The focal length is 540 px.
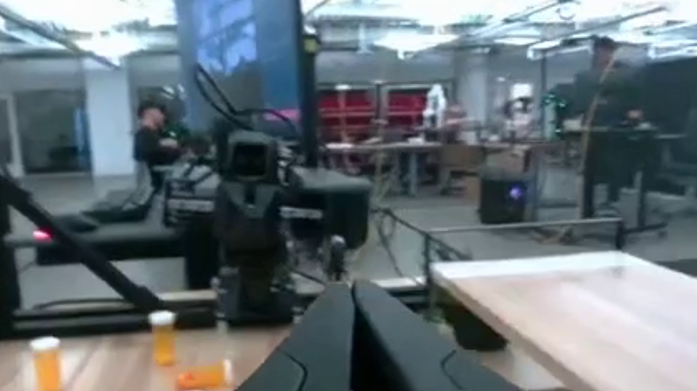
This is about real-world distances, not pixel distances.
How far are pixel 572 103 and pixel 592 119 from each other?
31.4 cm

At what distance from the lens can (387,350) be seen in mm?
75

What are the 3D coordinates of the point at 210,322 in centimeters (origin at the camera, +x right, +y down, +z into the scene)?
(-20.0, 18.4, 74.9)

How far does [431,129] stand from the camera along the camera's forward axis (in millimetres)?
5114

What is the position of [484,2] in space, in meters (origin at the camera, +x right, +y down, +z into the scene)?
(1.194, -1.717, 4.927)

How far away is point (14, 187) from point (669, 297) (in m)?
0.74

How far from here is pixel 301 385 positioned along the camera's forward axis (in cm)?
6.3

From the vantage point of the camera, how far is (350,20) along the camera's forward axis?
473.8 centimetres

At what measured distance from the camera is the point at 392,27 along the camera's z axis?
4833mm

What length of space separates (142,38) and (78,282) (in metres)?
4.02

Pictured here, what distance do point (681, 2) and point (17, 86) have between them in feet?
18.92

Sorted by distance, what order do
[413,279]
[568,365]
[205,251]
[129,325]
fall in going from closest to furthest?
[568,365] → [129,325] → [413,279] → [205,251]

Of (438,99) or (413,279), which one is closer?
(413,279)

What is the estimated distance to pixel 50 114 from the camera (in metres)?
4.29

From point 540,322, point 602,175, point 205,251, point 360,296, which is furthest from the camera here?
point 602,175

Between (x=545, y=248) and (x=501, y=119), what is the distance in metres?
1.49

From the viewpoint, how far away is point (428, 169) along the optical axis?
5.21 metres

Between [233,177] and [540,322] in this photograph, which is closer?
[540,322]

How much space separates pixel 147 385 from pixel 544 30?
523.3cm

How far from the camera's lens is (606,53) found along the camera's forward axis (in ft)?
16.07

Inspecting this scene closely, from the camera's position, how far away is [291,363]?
6.8 centimetres

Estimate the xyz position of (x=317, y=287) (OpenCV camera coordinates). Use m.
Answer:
(-0.053, 0.153, 0.879)

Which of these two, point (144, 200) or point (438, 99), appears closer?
point (144, 200)
